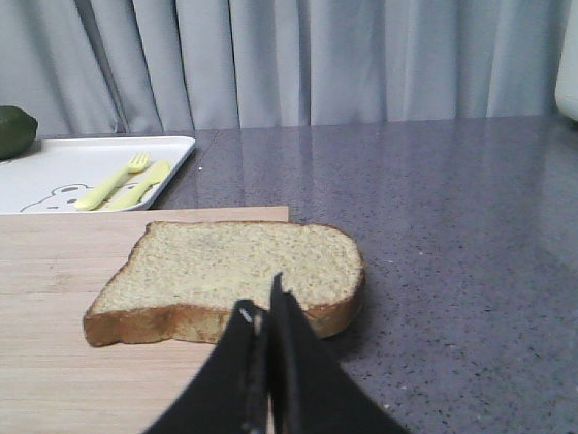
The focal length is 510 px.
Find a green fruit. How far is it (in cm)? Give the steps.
Position in the image: (2, 131)
Endpoints: (1, 106), (1, 159)
Size in the image = 159 - 106 = 53 px
Real size ≈ 6.6 cm
Depth = focal length · real size / size in the image = 510 · 6.6 / 53 = 63.5 cm
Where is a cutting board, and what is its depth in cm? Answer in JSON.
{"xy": [20, 386], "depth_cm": 23.3}
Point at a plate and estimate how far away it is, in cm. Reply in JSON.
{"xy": [43, 182], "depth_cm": 56.2}
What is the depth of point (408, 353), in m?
0.262
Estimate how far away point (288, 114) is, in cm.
77.4
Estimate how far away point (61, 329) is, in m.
0.274
